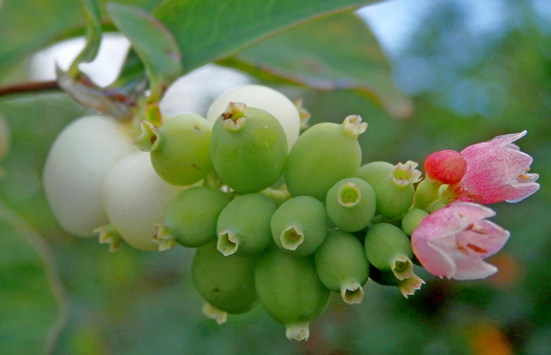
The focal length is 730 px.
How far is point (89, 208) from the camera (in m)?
0.078
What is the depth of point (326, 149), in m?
0.064
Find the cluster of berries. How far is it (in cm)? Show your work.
Location: (282, 204)
Edge pixels: (44, 178), (507, 234)
Size in the image = √((507 − 44)² + (234 − 178)²) = 466 px
Physical size ≈ 4.1 cm
Depth = focal length × physical size / size in the image = 730 × 4.1 / 466 = 6.4 cm
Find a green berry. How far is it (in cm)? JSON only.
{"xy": [289, 290], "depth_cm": 6.4}
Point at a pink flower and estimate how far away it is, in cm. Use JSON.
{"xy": [459, 241], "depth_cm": 5.9}
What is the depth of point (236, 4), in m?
0.088
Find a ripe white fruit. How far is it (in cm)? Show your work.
Location: (83, 171)
Edge pixels: (65, 229), (101, 115)
Size in the image = √((101 − 65)² + (229 − 115)²) = 120 px
Physical size ≈ 1.3 cm
Depth = focal length × physical size / size in the image = 730 × 1.3 / 120 = 7.9 cm
